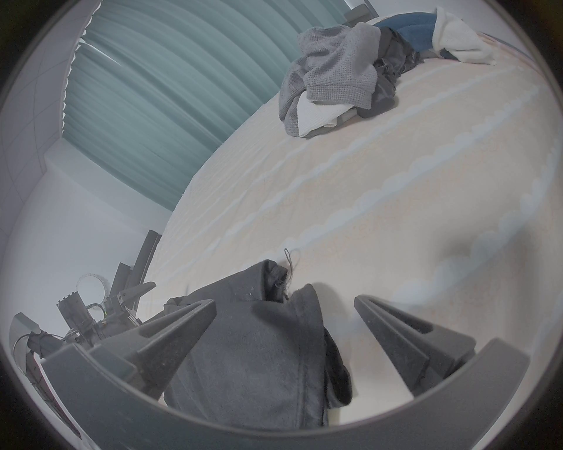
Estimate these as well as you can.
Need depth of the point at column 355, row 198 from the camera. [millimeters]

roughly 122 mm

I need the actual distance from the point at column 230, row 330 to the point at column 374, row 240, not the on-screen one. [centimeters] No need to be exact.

roughly 14 cm

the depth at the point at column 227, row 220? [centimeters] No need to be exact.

roughly 27 cm

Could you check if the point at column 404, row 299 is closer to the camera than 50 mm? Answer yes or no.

no

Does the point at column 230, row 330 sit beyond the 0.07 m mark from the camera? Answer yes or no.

yes

